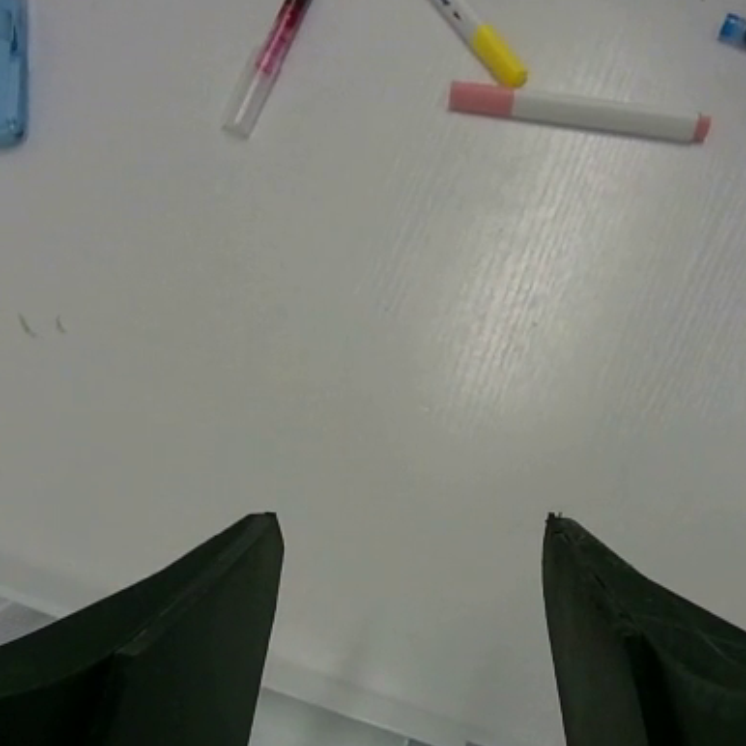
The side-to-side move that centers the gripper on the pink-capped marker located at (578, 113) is 75 mm to the right.
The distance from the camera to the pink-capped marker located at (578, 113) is 356 mm.
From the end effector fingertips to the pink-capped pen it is 306 mm.
